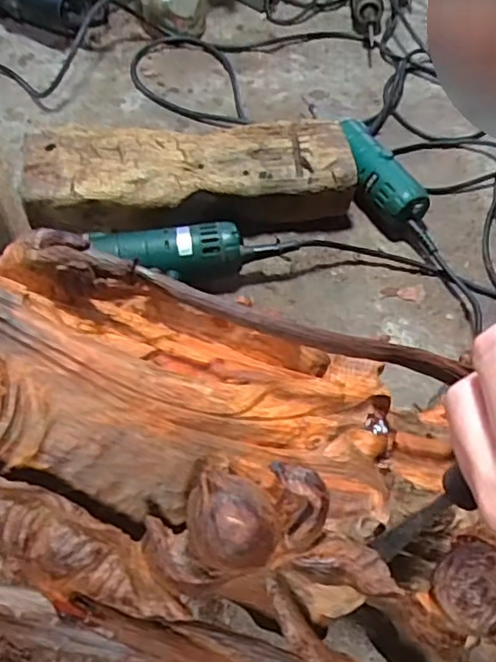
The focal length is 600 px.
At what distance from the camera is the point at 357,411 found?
0.277 m

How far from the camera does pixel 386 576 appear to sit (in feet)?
0.674

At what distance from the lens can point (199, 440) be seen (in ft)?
0.758

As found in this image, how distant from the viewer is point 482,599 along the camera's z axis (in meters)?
0.208

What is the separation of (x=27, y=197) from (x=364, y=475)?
0.431 meters

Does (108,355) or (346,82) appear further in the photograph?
(346,82)

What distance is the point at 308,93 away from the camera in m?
0.789

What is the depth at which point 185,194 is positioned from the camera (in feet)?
1.927

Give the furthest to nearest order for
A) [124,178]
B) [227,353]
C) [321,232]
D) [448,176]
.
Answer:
1. [448,176]
2. [321,232]
3. [124,178]
4. [227,353]

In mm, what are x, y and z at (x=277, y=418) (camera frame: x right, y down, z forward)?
(12, 37, 251)

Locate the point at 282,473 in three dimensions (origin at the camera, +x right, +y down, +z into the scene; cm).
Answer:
(1.2, 4.9, 20.5)

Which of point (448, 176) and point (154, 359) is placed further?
point (448, 176)

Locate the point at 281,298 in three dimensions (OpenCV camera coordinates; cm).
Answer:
(3.3, -3.2, 58.9)

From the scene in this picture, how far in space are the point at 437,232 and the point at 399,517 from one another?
0.455 metres

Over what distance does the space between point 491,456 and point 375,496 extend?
0.093m

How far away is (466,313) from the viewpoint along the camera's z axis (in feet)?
1.956

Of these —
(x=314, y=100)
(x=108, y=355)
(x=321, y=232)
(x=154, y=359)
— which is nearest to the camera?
(x=108, y=355)

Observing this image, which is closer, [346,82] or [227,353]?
[227,353]

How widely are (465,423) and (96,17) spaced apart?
2.459ft

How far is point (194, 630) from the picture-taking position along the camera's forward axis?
8.83 inches

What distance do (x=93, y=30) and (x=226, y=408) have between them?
72.7 cm

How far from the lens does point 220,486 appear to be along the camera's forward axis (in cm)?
19.9

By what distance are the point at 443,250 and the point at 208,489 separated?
0.510m
